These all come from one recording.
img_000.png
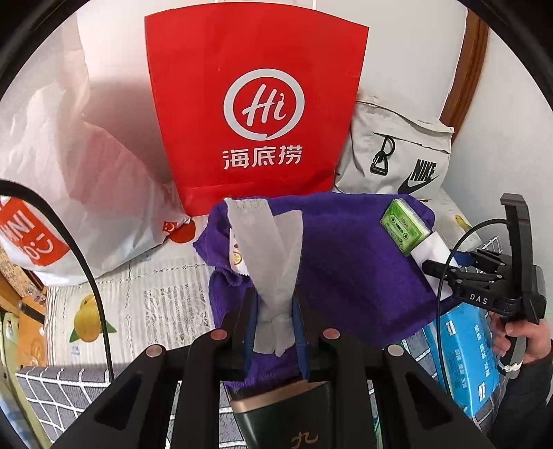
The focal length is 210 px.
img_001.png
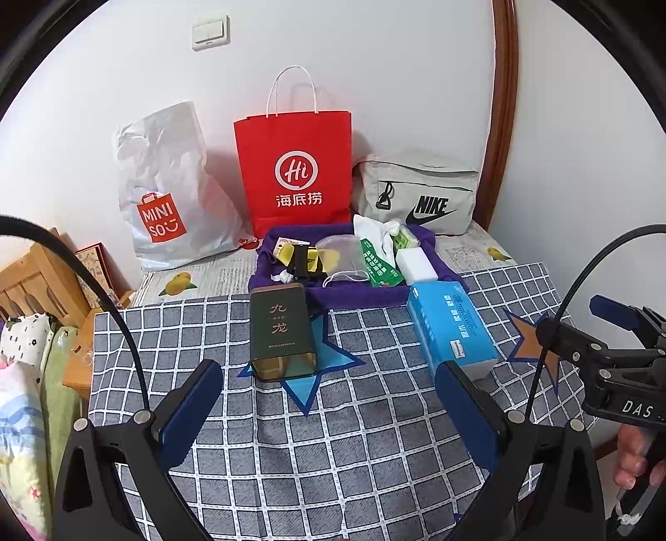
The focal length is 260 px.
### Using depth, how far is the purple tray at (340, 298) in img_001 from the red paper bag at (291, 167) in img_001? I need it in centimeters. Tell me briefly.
About 28.2 centimetres apart.

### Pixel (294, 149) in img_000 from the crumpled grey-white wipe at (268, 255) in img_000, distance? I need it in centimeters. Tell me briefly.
Around 18.1 centimetres.

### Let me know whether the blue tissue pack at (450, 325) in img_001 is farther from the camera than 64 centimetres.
No

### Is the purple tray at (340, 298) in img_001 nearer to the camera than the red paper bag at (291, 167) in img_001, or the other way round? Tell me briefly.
The purple tray, I think.

